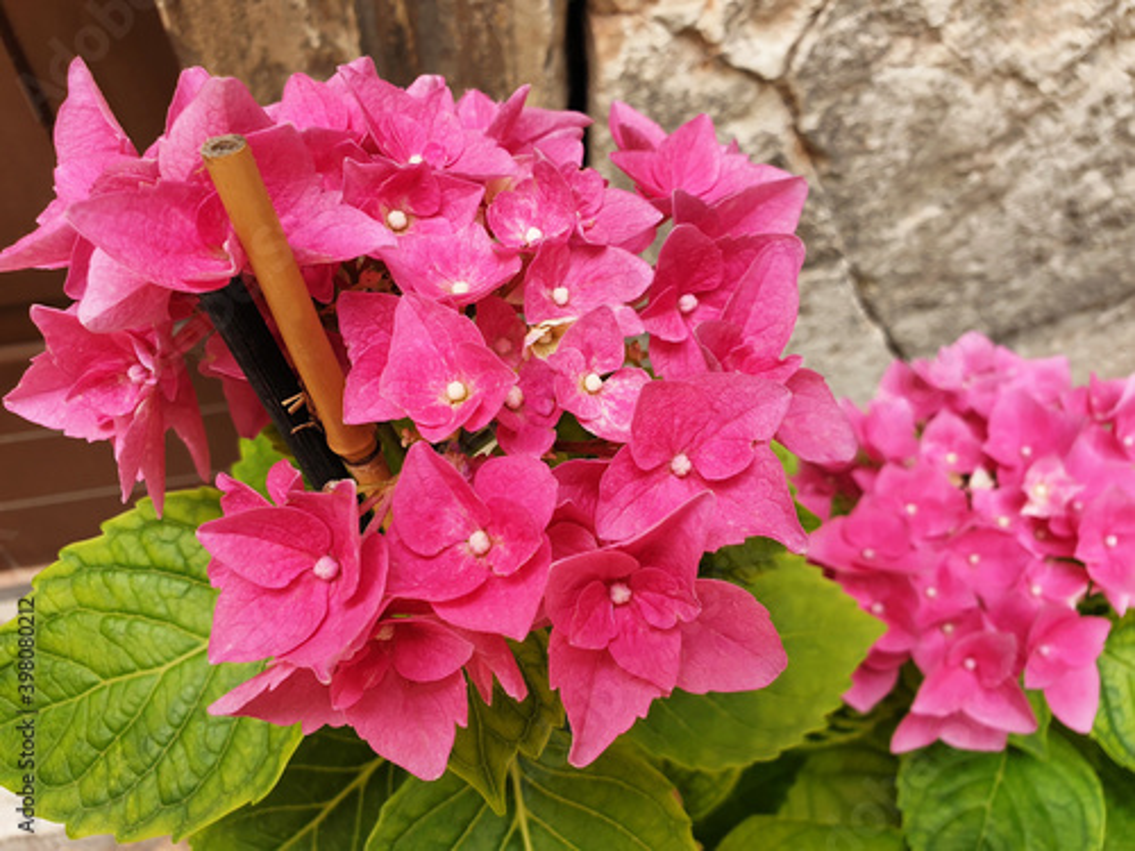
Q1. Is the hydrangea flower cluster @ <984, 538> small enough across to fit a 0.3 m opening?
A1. Yes.

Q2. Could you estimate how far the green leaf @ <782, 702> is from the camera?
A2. Roughly 0.373 m.

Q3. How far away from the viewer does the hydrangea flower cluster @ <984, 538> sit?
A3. Roughly 0.429 m.

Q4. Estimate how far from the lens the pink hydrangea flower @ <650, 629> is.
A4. Roughly 0.258 m.

